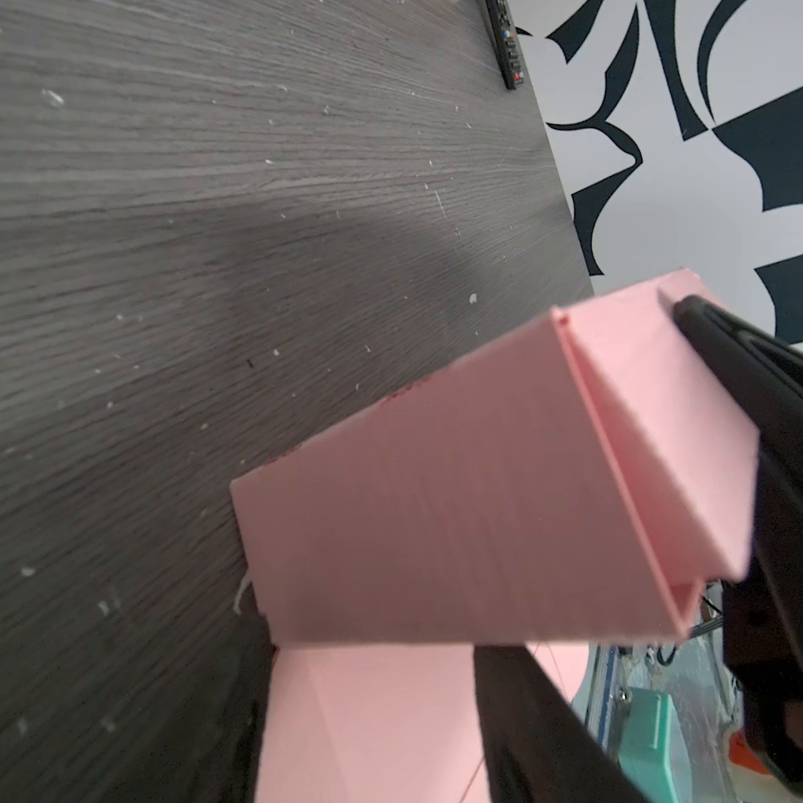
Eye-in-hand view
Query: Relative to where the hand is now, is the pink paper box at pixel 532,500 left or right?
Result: right
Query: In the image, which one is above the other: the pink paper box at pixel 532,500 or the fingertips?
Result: the pink paper box at pixel 532,500
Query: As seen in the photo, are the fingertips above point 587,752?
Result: yes
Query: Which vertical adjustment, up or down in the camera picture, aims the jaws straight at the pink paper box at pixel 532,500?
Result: up
